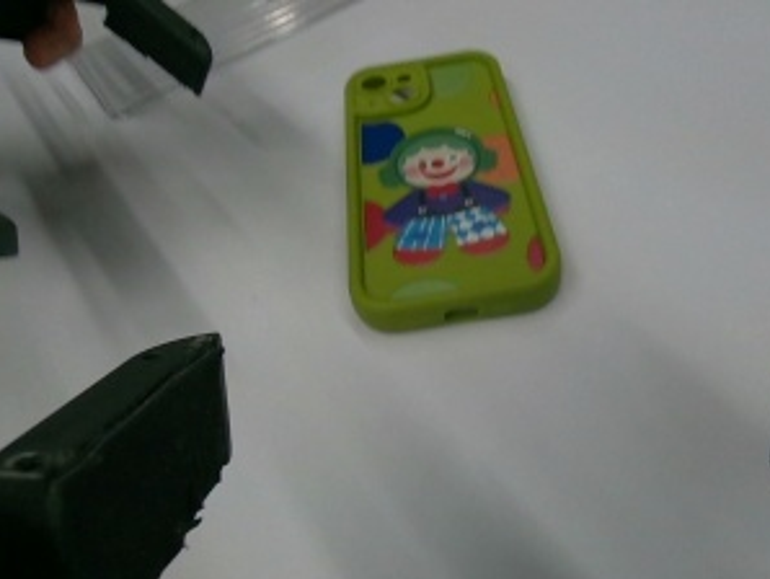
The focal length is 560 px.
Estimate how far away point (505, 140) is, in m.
0.24
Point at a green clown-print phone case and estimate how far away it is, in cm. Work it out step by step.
Location: (453, 249)
Endpoints: (350, 204), (533, 175)
Size in pixels = √((533 − 350)² + (204 − 175)²) = 185 px
Physical size ≈ 7.3 cm
Distance from the camera = focal length × physical size ÷ size in pixels = 560 × 7.3 ÷ 185 = 22.1 cm
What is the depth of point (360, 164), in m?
0.24
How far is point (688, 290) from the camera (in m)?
0.20
